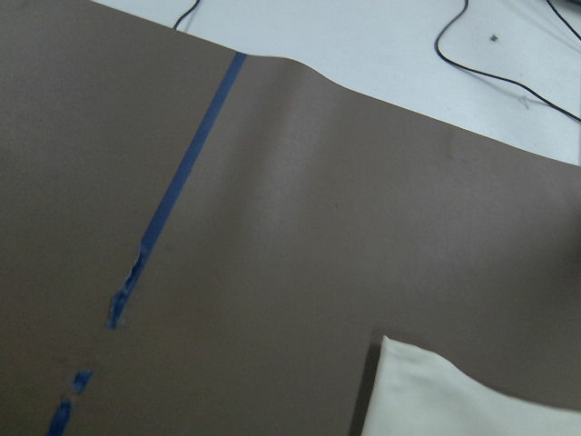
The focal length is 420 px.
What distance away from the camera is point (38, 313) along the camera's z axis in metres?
0.270

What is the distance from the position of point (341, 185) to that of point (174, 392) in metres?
0.192

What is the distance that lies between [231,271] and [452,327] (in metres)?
0.165

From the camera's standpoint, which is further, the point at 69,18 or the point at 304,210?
the point at 69,18

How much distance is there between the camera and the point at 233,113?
1.148ft

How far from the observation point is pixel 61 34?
1.164 feet

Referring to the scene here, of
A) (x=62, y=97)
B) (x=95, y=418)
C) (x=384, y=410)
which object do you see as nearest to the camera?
(x=95, y=418)

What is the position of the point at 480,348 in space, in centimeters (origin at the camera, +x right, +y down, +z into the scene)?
(13.7, 9.2, 30.4)

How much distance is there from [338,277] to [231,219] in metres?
0.090

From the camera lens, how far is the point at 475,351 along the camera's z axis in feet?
0.993

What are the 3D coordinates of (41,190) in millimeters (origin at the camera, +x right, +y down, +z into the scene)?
(-178, -22, 301)

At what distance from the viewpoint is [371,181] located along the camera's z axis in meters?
0.344

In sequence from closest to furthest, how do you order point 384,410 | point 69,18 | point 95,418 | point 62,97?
point 95,418, point 384,410, point 62,97, point 69,18

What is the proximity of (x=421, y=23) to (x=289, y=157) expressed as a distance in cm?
33.6

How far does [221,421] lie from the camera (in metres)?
0.262

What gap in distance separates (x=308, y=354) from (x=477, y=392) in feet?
0.399

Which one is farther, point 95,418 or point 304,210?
point 304,210

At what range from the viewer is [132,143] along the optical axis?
12.81 inches

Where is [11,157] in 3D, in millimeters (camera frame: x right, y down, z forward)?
(-204, -46, 307)

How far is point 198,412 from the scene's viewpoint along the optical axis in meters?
0.262

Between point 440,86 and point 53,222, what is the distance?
0.438 meters

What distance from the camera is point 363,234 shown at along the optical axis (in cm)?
32.4

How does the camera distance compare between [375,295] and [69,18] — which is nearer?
[375,295]
